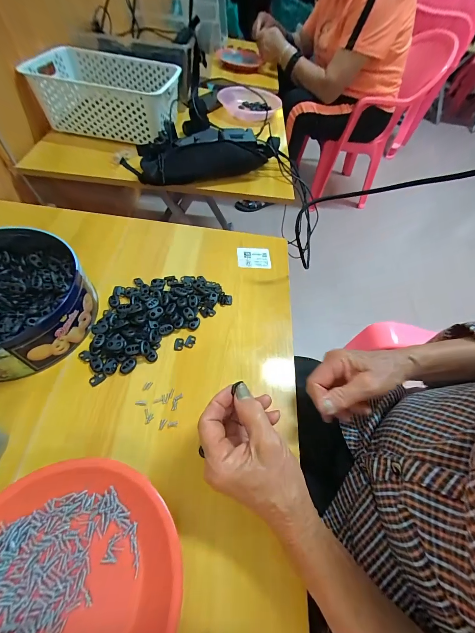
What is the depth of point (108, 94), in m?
0.598
